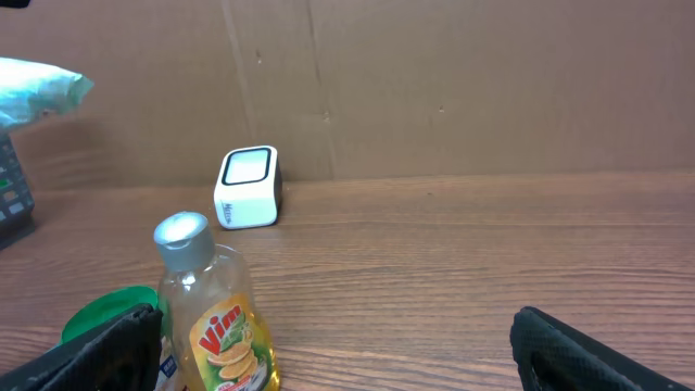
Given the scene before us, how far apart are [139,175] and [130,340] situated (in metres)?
0.77

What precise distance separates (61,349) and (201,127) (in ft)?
2.15

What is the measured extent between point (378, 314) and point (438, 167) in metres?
0.34

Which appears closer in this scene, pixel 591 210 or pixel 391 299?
pixel 391 299

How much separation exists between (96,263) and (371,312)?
403 millimetres

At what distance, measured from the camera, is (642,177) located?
1.724 ft

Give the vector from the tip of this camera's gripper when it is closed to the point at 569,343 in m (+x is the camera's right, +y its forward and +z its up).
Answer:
(0.046, -0.024, 0.004)

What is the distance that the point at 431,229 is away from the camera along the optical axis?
465 mm

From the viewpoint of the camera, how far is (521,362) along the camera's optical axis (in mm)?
89

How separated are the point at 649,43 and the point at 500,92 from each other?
19.2cm

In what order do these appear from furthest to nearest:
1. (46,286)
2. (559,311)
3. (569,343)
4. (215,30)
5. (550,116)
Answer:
(215,30) > (550,116) > (46,286) > (559,311) > (569,343)

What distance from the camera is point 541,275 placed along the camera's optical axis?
0.36m

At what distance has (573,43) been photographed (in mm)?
488

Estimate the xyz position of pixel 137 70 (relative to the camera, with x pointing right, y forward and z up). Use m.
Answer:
(-0.378, 0.637, 0.226)

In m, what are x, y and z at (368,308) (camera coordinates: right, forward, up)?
(0.024, 0.351, -0.115)

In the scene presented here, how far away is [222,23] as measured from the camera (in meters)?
0.57

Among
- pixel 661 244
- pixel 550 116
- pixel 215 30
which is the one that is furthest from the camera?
pixel 215 30

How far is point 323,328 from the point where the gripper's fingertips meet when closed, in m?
0.26

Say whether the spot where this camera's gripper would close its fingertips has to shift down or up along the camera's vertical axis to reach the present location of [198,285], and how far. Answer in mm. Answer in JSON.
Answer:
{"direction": "down", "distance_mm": 21}

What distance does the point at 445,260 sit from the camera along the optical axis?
0.41m

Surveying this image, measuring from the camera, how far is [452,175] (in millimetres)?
609

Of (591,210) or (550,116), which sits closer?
(591,210)

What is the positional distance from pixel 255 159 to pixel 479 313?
0.39m

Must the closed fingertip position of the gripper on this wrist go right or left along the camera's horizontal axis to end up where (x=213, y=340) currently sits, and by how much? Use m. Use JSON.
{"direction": "left", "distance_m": 0.083}

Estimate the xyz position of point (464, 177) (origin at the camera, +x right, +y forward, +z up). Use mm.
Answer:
(204, 599, 28)

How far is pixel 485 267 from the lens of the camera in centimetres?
38.6

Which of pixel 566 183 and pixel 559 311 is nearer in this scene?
pixel 559 311
